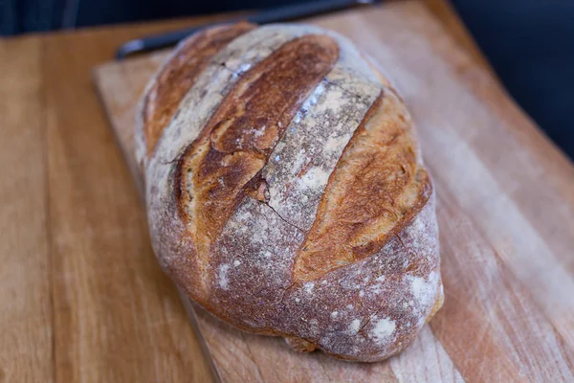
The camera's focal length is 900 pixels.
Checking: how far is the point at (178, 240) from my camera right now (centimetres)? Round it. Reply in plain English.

Seen from the camera, the point at (178, 240) lies at a depth of 61 centimetres.

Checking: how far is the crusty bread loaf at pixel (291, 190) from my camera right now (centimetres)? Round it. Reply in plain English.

Seen from the camera, the crusty bread loaf at pixel (291, 190) lies at a depth of 59 centimetres.

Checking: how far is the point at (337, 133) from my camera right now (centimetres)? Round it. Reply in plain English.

Seen from the camera, the point at (337, 133) lies at a depth of 60 centimetres.

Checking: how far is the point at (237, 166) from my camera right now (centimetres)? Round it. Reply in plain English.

Seen from the camera, the point at (237, 166) lies at a depth of 60 centimetres.

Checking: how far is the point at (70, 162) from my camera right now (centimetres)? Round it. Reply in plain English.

Seen from the camera, the point at (70, 162) lies at a depth of 77 centimetres.

